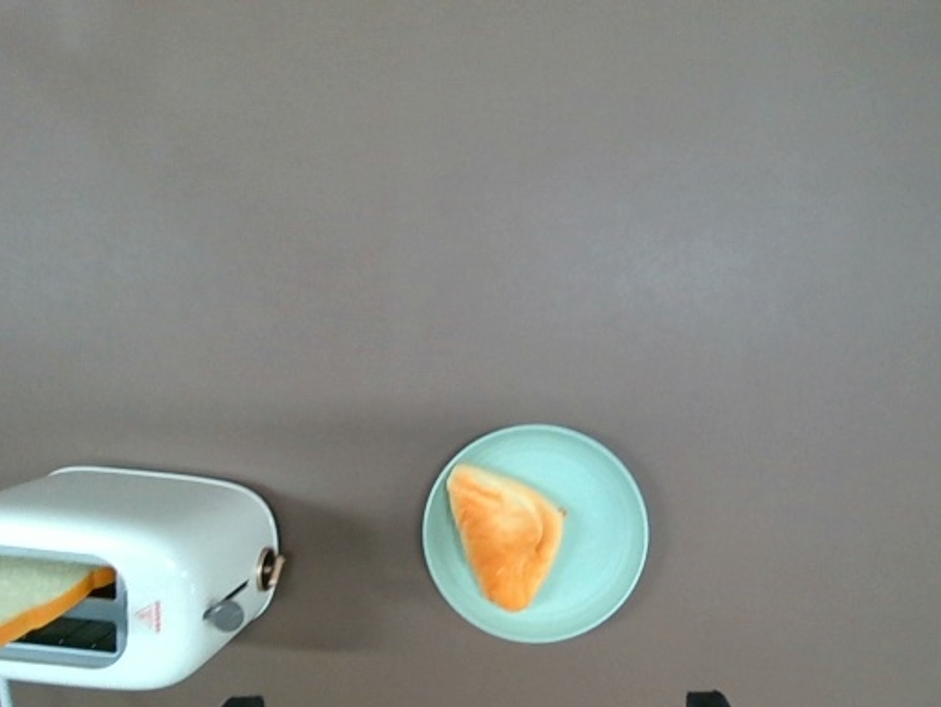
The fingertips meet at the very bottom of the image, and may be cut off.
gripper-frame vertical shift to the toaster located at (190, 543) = down: 6.8 cm
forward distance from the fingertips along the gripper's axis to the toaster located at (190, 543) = 36.7 cm
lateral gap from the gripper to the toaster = left: 24.4 cm
